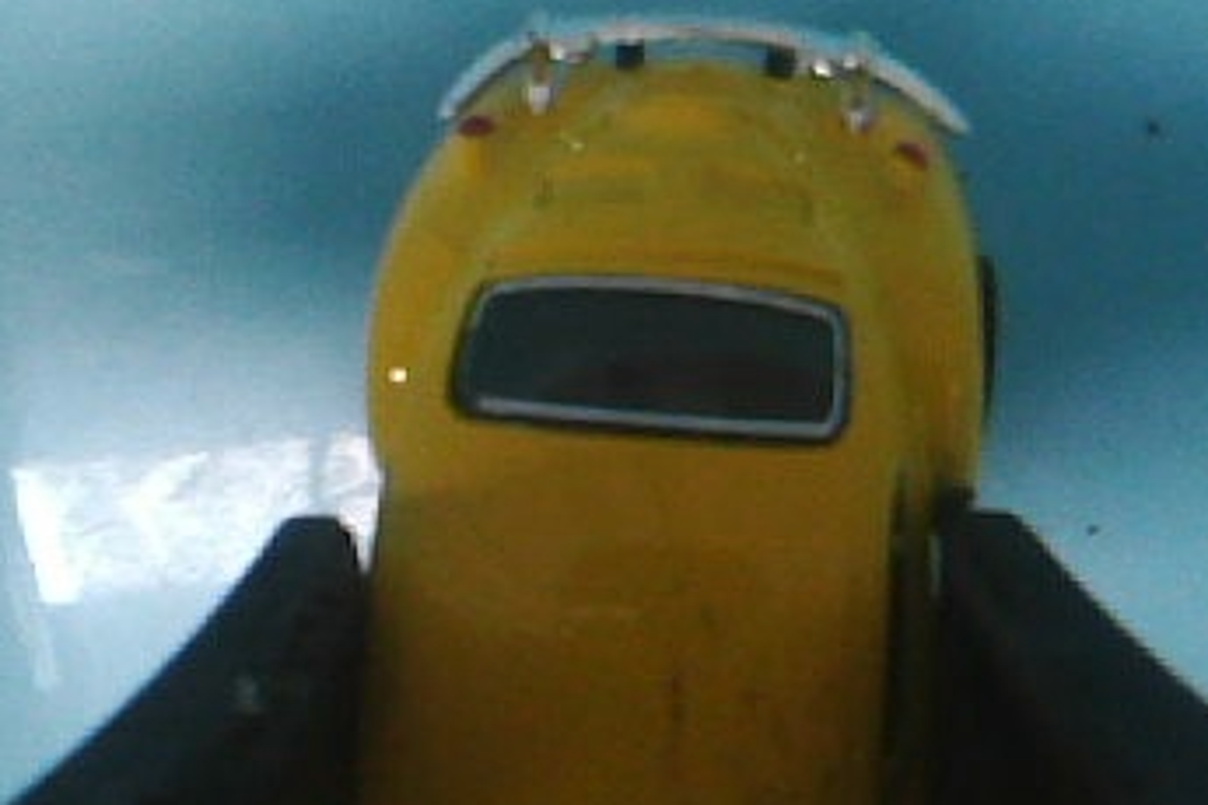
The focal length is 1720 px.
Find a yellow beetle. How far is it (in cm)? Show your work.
Pixel: (681, 330)
Endpoints: (371, 576), (927, 607)
Size in pixels = √((927 − 371)² + (607 − 576)²) = 557 px
Actual size ≈ 3.3 cm
Depth = focal length × actual size ÷ size in pixels = 1720 × 3.3 ÷ 557 = 10.2 cm
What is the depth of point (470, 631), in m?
0.102
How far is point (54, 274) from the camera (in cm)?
17.0
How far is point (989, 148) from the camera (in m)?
0.170
